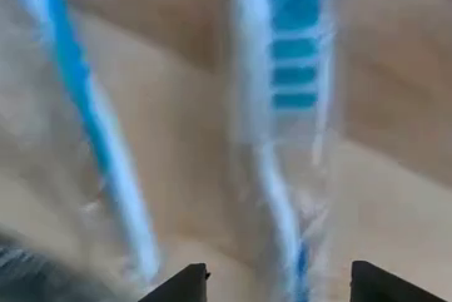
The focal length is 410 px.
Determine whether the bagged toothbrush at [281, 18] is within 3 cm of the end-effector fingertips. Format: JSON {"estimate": false}
